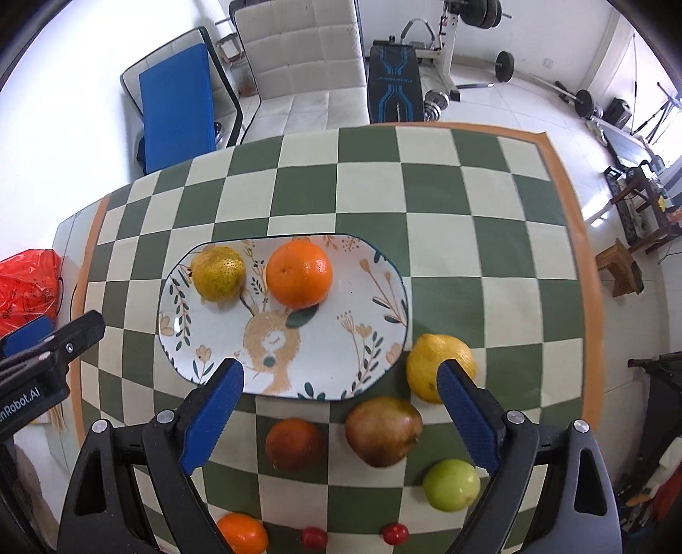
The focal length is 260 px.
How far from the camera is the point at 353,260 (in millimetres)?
257

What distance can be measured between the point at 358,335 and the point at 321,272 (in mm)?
72

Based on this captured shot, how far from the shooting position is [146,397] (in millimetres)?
266

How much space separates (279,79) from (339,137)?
69.2 cm

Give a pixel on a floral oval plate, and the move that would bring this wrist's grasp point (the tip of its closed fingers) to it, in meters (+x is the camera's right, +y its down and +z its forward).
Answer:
(362, 307), offset (0.022, -0.019, 0.124)

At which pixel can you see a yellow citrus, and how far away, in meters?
(218, 274), 0.226 meters

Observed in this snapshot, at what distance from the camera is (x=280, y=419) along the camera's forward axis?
0.803 feet

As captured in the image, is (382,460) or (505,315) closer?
(382,460)

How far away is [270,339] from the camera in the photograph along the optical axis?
258mm

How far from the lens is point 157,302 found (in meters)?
0.295

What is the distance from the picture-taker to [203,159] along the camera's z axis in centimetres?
34.2

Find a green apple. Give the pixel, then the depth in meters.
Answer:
[450, 484], 0.170 meters

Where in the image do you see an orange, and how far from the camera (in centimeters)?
(299, 274), 21.8 centimeters

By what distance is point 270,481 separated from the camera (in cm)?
22.8

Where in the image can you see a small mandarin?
(241,532)

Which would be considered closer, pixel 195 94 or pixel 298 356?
pixel 298 356

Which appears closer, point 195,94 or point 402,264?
point 402,264

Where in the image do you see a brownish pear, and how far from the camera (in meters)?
(383, 431), 0.181 meters

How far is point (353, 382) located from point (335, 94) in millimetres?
917

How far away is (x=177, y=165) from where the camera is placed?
350mm

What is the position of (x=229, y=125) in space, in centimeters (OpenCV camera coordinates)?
(-40.3, -60.6, 77.2)

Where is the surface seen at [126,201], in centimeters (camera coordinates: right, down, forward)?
(-40.1, -16.6, 35.5)

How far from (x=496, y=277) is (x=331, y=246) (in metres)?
0.182
